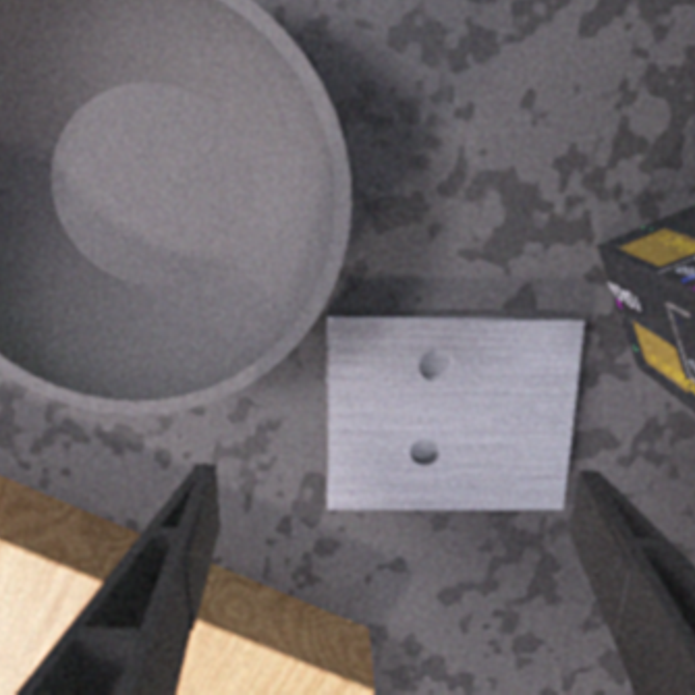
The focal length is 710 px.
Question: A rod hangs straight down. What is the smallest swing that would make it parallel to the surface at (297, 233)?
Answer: about 38 degrees

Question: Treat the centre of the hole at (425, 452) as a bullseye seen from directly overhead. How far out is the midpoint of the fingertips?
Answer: about 1.7 cm

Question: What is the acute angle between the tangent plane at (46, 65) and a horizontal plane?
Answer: about 47 degrees

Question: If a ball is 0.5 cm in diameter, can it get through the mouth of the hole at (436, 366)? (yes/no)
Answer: yes

